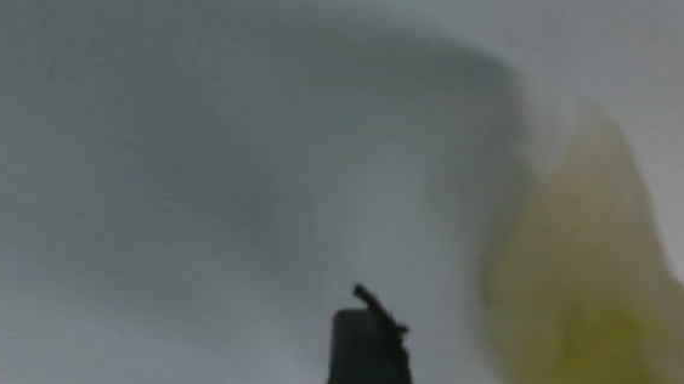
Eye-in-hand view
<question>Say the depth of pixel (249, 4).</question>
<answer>Roughly 13.2 cm</answer>
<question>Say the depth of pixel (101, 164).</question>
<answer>Roughly 12.9 cm</answer>
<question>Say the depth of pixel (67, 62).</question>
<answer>Roughly 12.6 cm</answer>
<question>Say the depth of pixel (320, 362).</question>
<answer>Roughly 14.0 cm</answer>
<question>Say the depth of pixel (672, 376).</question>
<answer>Roughly 14.9 cm</answer>
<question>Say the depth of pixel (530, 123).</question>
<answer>Roughly 14.5 cm</answer>
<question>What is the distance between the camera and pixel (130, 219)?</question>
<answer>Roughly 13.1 cm</answer>
